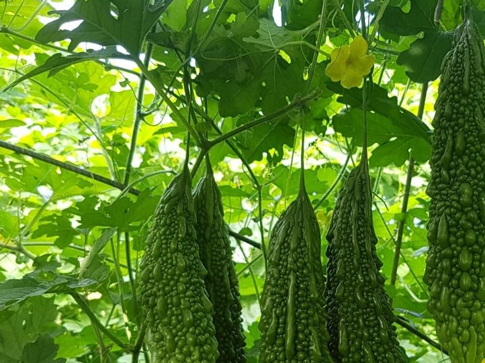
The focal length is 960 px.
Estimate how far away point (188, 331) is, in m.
0.66
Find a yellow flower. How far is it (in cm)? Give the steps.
Position in the image: (350, 63)
Edge pixels: (336, 81), (365, 40)
Size in pixels = √((365 - 336)² + (81 - 40)²) = 50 px
Real size ≈ 3.7 cm
Depth = focal length × real size / size in pixels = 960 × 3.7 / 50 = 71.0 cm
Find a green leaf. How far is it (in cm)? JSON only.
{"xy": [117, 23], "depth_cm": 67.2}
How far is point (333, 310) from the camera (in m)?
0.70
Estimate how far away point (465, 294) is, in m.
0.64
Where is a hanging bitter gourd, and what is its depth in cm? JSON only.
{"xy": [465, 207], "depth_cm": 64.4}
